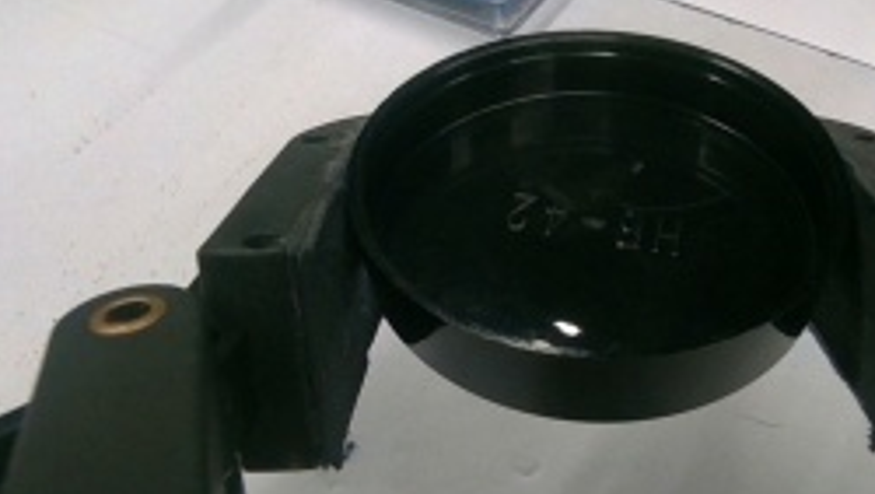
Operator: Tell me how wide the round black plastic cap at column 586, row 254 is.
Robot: About 5.9 cm
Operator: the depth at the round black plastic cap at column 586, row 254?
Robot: About 10.1 cm
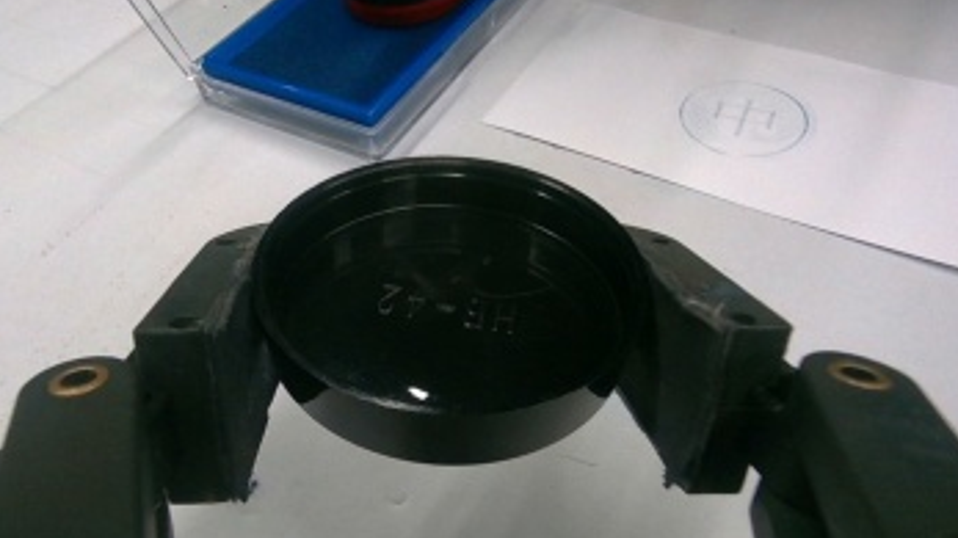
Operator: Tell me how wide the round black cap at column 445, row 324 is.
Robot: About 5.8 cm
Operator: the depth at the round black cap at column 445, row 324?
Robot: About 10.2 cm
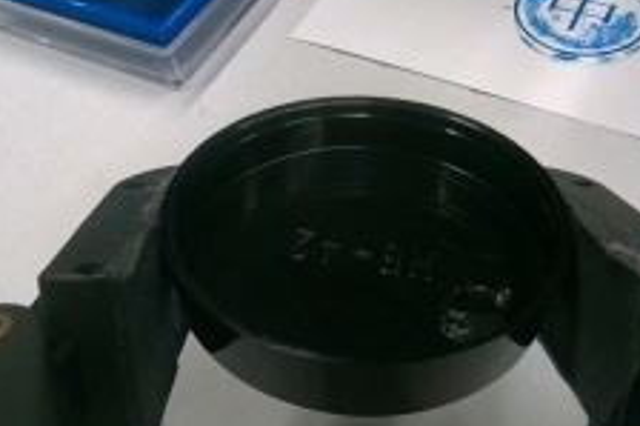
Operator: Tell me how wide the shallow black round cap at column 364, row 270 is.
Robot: About 4.9 cm
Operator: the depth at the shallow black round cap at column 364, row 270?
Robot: About 8.4 cm
